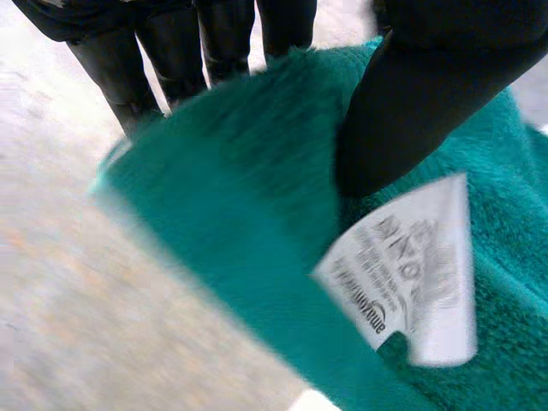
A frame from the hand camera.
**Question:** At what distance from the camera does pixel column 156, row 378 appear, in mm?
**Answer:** About 612 mm.

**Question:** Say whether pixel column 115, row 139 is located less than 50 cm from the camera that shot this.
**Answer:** No

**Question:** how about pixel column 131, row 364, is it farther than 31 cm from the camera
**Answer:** Yes

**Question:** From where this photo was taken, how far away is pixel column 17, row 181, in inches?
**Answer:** Roughly 25.1 in from the viewpoint.

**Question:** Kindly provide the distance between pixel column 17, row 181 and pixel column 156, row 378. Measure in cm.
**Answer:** Best guess: 45.8 cm.

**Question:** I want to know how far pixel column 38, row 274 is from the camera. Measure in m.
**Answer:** 0.614 m, roughly.

